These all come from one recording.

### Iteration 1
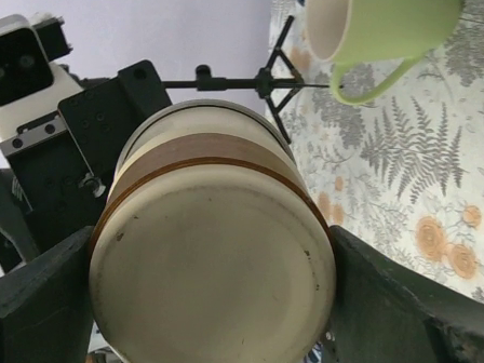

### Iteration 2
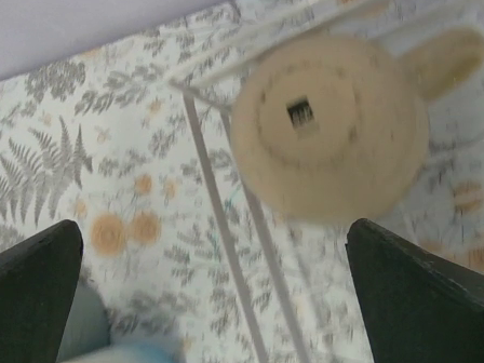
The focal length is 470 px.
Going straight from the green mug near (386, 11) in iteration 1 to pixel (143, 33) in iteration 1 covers 537 mm.
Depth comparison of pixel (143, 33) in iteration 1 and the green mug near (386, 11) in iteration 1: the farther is pixel (143, 33) in iteration 1.
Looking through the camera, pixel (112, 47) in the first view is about 778 mm away.
